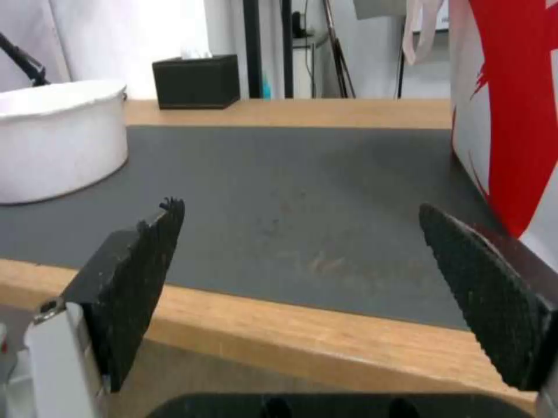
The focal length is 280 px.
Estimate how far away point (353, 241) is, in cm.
28.3
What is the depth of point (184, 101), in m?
0.770
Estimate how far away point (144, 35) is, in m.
0.869
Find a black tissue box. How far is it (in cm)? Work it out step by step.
Location: (204, 83)
Edge pixels: (156, 85), (238, 80)
Apparent size = √((238 - 156)² + (85 - 80)²) = 82 px
Actual size ≈ 22.5 cm
Distance from the camera = focal length · actual size / apparent size = 280 · 22.5 / 82 = 76.8 cm
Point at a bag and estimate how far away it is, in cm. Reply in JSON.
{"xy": [503, 41], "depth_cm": 21.5}
